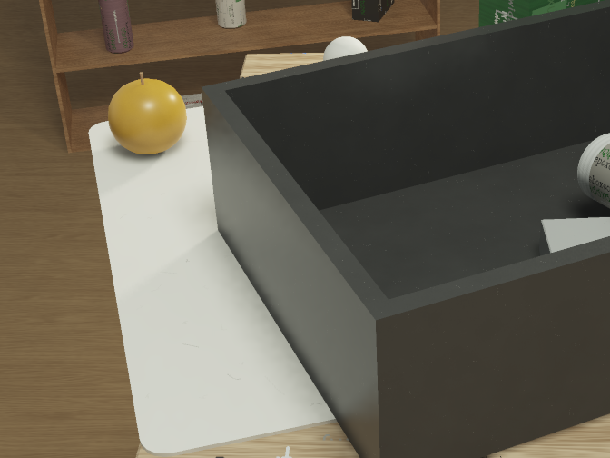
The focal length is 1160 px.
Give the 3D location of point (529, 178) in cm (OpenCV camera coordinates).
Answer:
(17.8, -4.0, 91.8)

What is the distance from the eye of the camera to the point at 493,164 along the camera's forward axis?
0.938 meters

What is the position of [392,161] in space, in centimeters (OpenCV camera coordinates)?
(6.8, -5.2, 89.9)

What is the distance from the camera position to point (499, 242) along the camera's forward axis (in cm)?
84.5

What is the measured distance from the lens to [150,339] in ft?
2.551

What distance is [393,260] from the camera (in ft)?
2.734

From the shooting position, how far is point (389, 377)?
60.7 centimetres

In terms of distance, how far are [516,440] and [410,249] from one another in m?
0.209

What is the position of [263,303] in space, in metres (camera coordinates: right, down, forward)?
(-0.029, 0.051, 0.804)

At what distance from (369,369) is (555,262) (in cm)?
11.4

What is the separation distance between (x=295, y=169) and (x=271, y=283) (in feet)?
0.428

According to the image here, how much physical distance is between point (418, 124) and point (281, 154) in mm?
112

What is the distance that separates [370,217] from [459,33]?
0.508 ft

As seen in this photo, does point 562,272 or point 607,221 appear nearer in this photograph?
point 562,272

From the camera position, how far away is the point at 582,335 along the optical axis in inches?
25.46

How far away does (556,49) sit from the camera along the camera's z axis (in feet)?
2.966

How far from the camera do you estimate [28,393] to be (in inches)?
76.99

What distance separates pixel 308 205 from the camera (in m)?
0.679

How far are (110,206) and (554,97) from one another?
365mm
